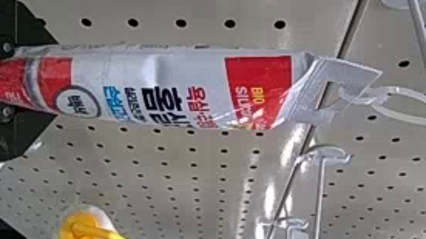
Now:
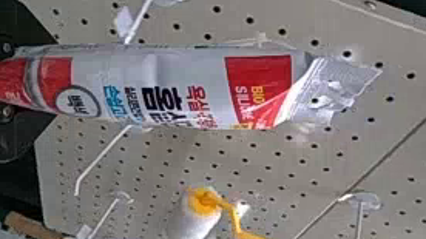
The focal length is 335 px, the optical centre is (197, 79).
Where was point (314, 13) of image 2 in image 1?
out of view
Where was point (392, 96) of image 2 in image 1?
[281, 18]
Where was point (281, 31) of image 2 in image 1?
out of view
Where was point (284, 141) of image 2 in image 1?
hidden
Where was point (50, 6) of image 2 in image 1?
out of view
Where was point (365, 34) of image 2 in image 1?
out of view
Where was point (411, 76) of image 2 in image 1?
out of view
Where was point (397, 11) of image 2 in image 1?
out of view
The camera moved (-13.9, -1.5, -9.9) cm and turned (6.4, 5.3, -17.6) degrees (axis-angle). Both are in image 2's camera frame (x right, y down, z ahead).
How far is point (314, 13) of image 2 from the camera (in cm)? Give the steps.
Same point in image 1: out of view, so can't triangulate
Depth ≈ 26.5 cm
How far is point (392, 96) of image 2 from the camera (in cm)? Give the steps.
Same point in image 1: (281, 18)
Lens distortion: small
Without the rotation = (281, 18) rotated by (-6.4, -5.3, 17.6) degrees = (257, 79)
Parallax in x = 257 − 392 = -135 px
Pixels from centre = 257 − 197 = 60 px
Depth = (focal length × move right − pixels from centre × move ahead) ÷ parallax = (335 × (-13.9) − 60 × (-9.9)) ÷ (-135) = (-4656.5 − (-594)) ÷ (-135) = -4062.5 ÷ (-135) = 30.1 cm
